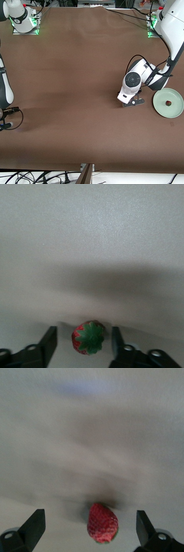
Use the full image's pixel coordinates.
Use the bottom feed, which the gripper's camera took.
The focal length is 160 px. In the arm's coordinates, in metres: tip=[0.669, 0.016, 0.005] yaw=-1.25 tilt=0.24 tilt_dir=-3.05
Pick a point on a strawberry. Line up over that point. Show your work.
Strawberry: pixel (102, 523)
Where the gripper would land: (92, 512)
Gap right in the image ~ 0.011 m
Gap up in the image ~ 0.003 m
Image right, in the arm's axes = (cos(yaw), sin(yaw)) = (cos(-1.25), sin(-1.25)) = (0.315, -0.949)
Image up, in the arm's axes = (-sin(yaw), cos(yaw)) = (0.949, 0.315)
Move = gap right * image right + gap up * image up = 0.011 * (0.315, -0.949) + 0.003 * (0.949, 0.315) = (0.006, -0.009) m
Target = tip + move = (0.669, 0.016) + (0.006, -0.009) = (0.675, 0.007) m
Distance to move = sqrt(0.006**2 + (-0.009)**2) = 0.011 m
Lined up already (within 0.02 m)? 0.011 < 0.02, so yes
